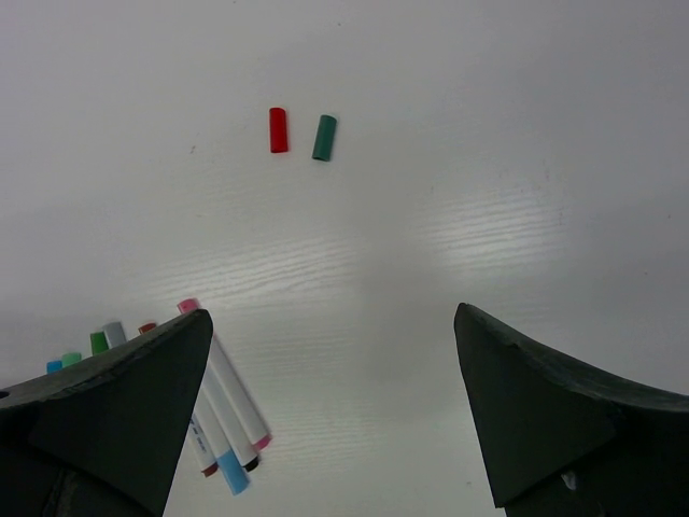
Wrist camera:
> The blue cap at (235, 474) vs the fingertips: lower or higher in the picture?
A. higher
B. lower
B. lower
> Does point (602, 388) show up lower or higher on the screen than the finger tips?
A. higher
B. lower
B. lower
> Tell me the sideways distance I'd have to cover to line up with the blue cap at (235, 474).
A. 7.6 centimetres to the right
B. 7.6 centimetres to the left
B. 7.6 centimetres to the left
